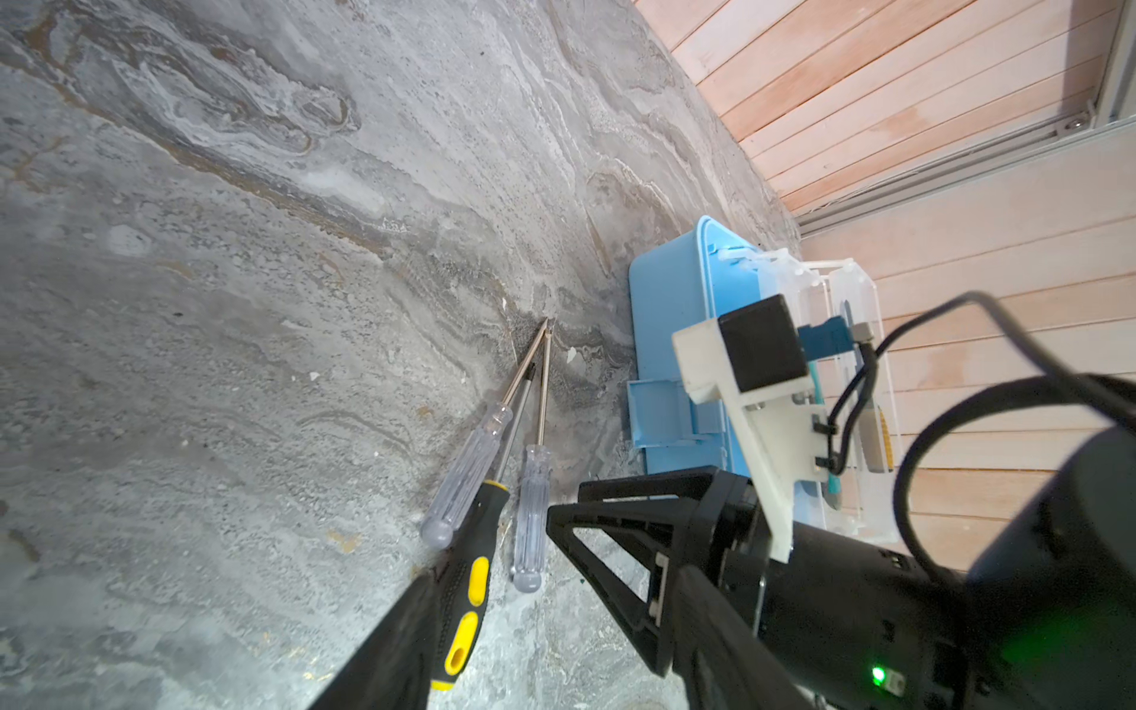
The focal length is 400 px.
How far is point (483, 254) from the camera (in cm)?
24.1
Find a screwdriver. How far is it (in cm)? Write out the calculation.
Position in the image: (467, 471)
Edge pixels: (430, 545), (545, 319)
Size in the image = √((545 − 430)² + (545 − 319)²) = 254 px
Physical size ≈ 14.1 cm
Distance from the camera = focal length × physical size ÷ size in the image = 400 × 14.1 ÷ 254 = 22.2 cm
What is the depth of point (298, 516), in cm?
16.1
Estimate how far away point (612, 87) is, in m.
0.367
